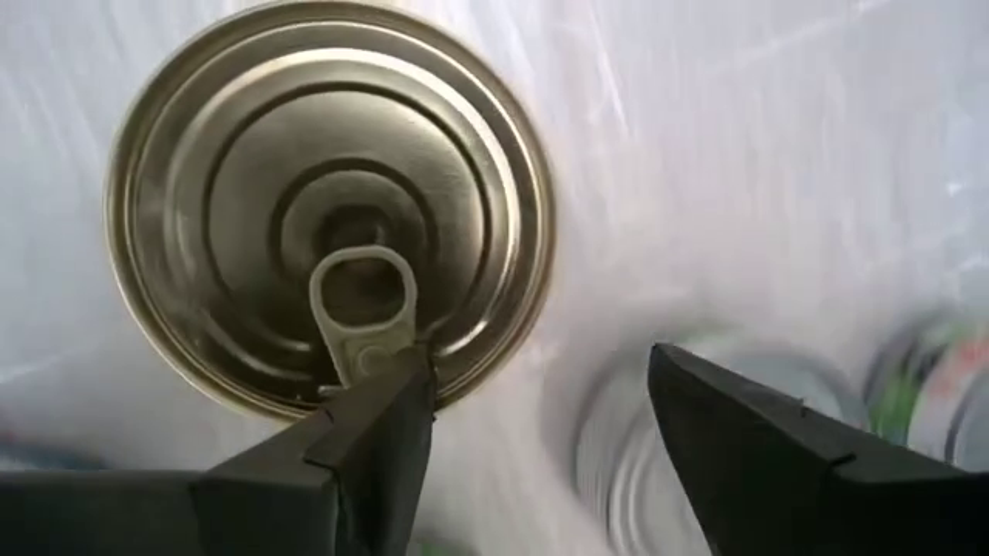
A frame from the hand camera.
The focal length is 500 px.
Fingertips to the gold-topped tin at [329, 204], what's the distance, in mm?
Roughly 75 mm
